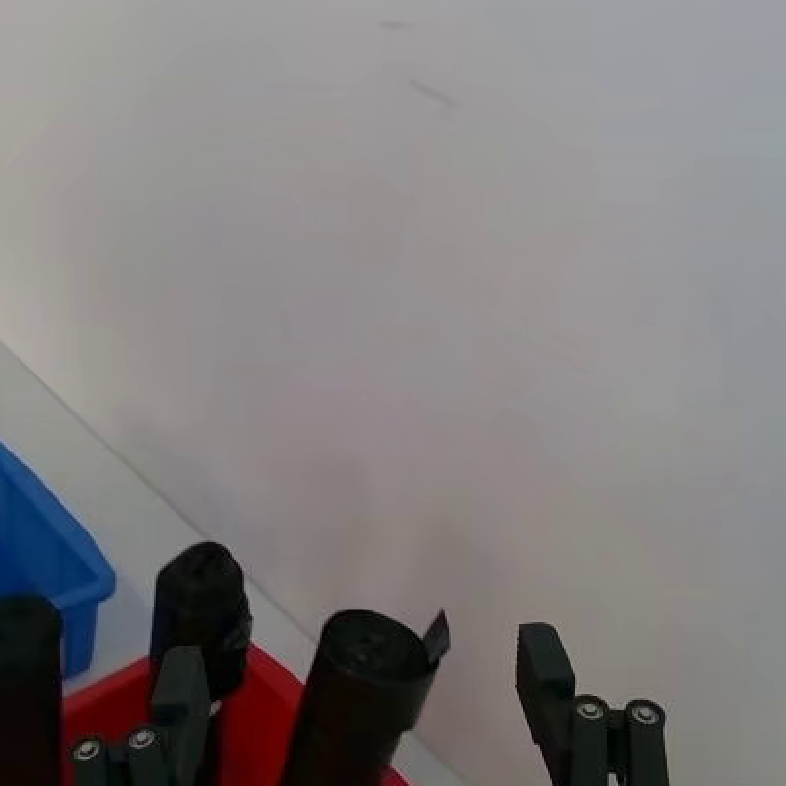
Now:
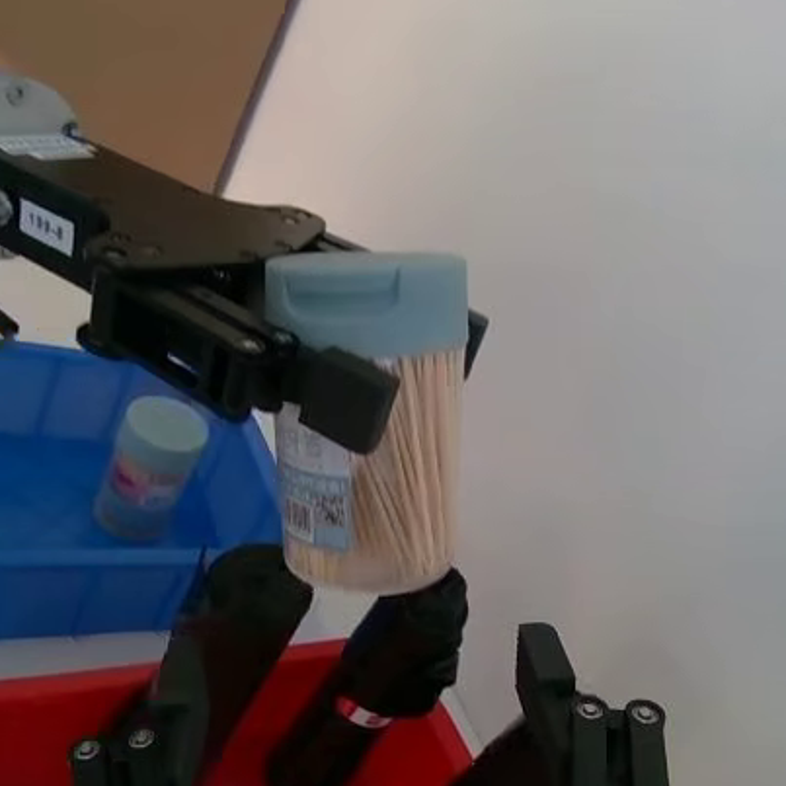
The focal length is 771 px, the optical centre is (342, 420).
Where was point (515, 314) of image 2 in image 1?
[235, 281]
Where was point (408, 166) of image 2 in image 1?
[97, 172]
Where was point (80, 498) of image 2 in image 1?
out of view
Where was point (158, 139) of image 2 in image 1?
out of view
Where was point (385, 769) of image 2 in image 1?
[254, 748]
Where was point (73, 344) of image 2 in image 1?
out of view
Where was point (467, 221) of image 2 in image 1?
[164, 207]
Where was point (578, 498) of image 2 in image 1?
[344, 430]
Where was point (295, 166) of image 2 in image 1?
[2, 205]
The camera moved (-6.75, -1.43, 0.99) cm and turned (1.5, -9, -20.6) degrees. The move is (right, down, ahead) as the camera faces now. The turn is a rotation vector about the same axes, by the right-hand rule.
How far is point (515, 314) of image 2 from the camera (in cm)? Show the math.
Same point in image 1: (235, 281)
Lens distortion: small
With the camera's turn undone = (235, 281) rotated by (-1.5, 9, 20.6) degrees = (406, 295)
Disparity in x = 406 - 515 = -109 px
Pixels from centre = 406 - 342 = 64 px
Depth = (focal length * move right - pixels from centre * move ahead) / disparity = (771 * (-6.75) - 64 * 0.99) / (-109) = (-5204.25 - 63.36) / (-109) = -5267.61 / (-109) = 48.3 cm
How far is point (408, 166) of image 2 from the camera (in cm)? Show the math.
Same point in image 1: (97, 172)
Lens distortion: small
With the camera's turn undone = (97, 172) rotated by (-1.5, 9, 20.6) degrees = (318, 154)
Disparity in x = 318 - 408 = -90 px
Pixels from centre = 318 - 342 = -24 px
Depth = (focal length * move right - pixels from centre * move ahead) / disparity = (771 * (-6.75) - (-24) * 0.99) / (-90) = (-5204.25 - (-23.76)) / (-90) = -5180.49 / (-90) = 57.6 cm
